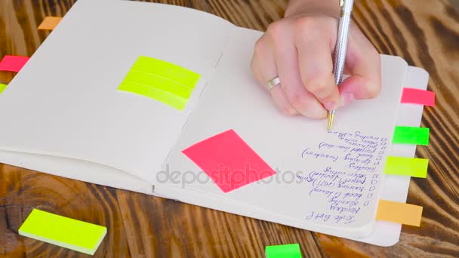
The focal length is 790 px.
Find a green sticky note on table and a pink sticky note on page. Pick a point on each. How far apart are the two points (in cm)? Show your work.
Green sticky note on table: pixel (63, 231), depth ≈ 48.6 cm
Pink sticky note on page: pixel (229, 161), depth ≈ 51.3 cm
Offset in the image plane ≈ 11.1 cm
Depth offset = 51.3 − 48.6 = 2.7 cm
Distance = √(offset in the image plane² + depth offset²) = √(11.1² + 2.7²) = 11.4 cm
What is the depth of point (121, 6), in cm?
63.4
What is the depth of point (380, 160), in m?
0.515
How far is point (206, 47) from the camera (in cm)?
59.4
